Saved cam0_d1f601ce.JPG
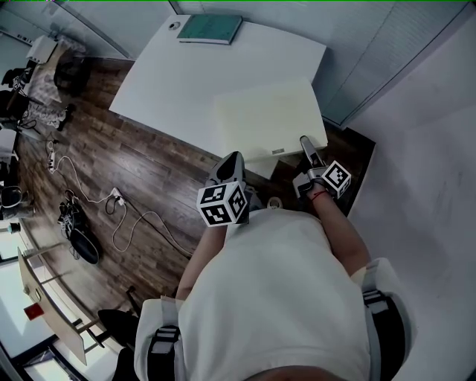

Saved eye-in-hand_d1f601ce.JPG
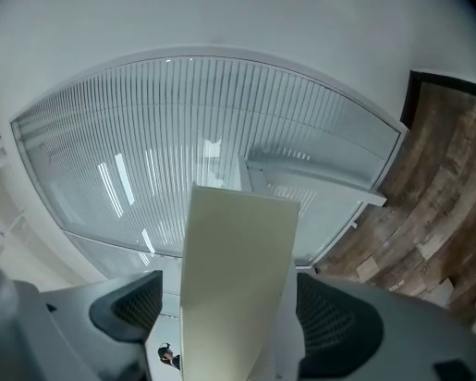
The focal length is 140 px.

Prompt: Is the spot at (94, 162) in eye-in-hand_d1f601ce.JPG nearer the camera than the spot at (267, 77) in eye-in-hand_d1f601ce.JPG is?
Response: no

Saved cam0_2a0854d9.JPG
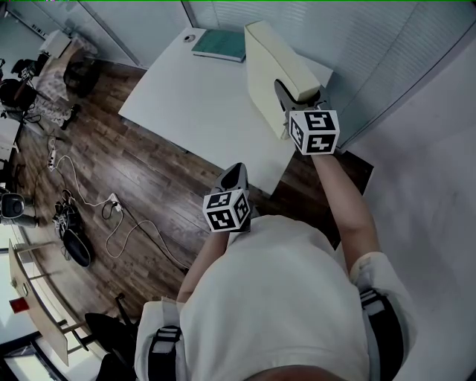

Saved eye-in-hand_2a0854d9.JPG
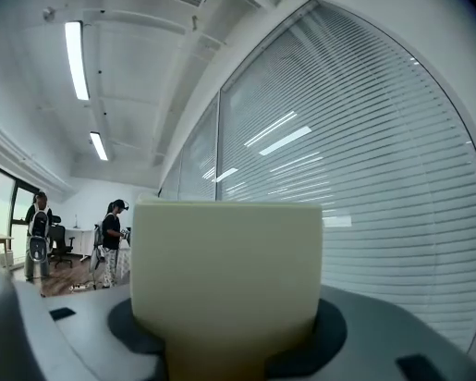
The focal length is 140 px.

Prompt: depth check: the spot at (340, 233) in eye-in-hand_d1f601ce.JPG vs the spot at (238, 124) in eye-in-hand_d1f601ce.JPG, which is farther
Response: spot at (340, 233) in eye-in-hand_d1f601ce.JPG

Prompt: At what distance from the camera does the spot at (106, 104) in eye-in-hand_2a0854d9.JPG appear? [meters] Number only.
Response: 1.938

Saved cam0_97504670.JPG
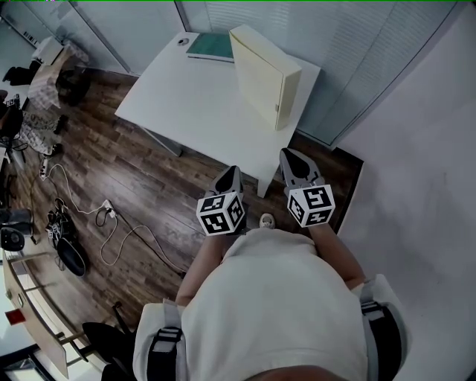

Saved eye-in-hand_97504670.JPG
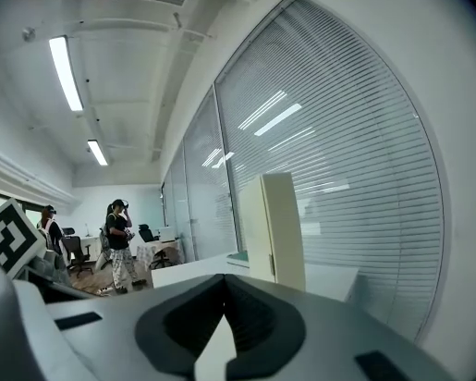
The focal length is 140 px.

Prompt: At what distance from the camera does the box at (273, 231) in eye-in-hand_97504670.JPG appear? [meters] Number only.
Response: 0.213

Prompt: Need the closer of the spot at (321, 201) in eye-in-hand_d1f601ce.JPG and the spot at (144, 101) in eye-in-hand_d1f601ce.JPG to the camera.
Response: spot at (144, 101) in eye-in-hand_d1f601ce.JPG

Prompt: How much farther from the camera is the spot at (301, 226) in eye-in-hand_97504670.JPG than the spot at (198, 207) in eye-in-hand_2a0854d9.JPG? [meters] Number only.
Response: 0.548

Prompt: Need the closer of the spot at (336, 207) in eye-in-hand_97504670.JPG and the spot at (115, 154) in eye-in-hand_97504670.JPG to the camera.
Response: spot at (336, 207) in eye-in-hand_97504670.JPG

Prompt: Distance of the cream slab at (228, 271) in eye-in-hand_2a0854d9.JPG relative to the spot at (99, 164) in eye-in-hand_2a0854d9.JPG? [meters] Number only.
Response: 5.390

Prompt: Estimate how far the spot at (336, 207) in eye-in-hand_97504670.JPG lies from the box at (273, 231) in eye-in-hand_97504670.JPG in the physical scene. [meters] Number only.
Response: 0.427

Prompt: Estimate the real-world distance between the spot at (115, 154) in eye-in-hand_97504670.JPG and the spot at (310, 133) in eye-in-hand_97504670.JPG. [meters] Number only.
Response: 5.097

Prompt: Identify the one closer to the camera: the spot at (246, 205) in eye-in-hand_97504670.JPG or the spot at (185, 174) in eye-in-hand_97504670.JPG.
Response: spot at (246, 205) in eye-in-hand_97504670.JPG

